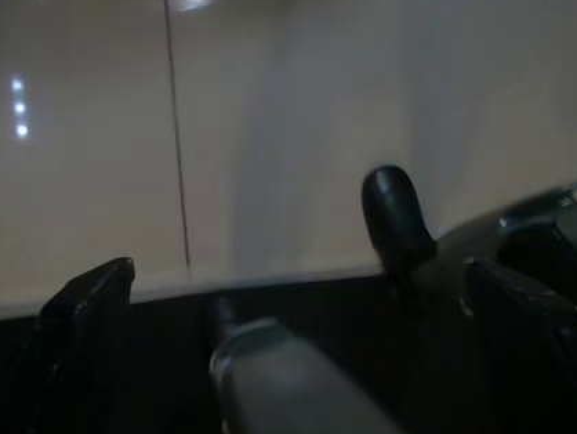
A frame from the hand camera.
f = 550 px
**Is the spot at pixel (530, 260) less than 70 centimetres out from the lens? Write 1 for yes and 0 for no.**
1

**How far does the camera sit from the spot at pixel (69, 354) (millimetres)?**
About 75 millimetres.

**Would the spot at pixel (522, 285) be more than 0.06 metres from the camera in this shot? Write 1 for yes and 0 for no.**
1

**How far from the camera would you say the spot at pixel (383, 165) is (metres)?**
About 0.661 metres.

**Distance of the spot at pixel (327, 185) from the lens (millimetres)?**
About 650 millimetres.

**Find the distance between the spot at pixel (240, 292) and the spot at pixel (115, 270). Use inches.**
About 21.4 inches.

